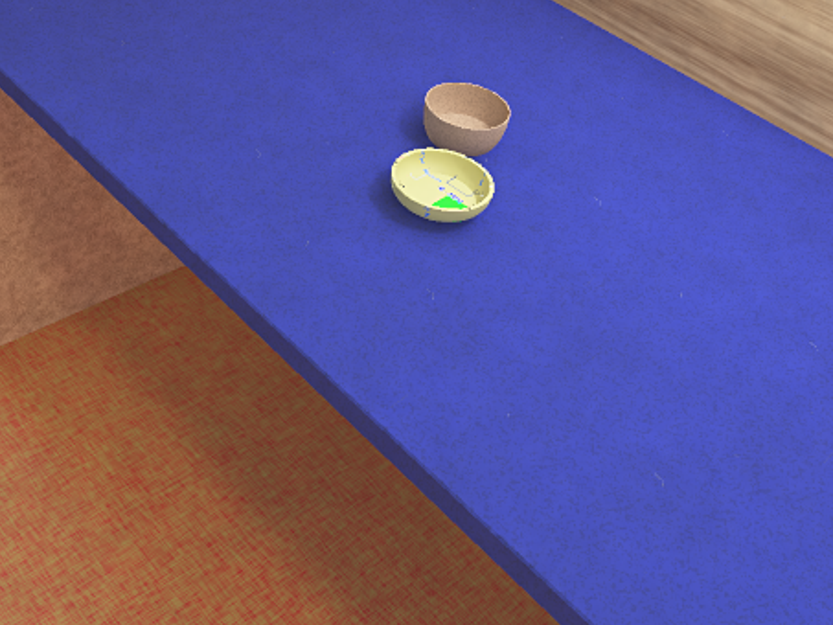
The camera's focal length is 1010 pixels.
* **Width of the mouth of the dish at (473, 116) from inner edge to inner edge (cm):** 9.7
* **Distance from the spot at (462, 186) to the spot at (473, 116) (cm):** 15.0
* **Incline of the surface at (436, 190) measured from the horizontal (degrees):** 0
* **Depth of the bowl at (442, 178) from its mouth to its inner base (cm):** 2.3
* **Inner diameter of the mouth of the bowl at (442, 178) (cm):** 10.2
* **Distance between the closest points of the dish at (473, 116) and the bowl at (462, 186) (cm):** 3.1
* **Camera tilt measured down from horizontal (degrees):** 43
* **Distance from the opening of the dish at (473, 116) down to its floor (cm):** 3.9
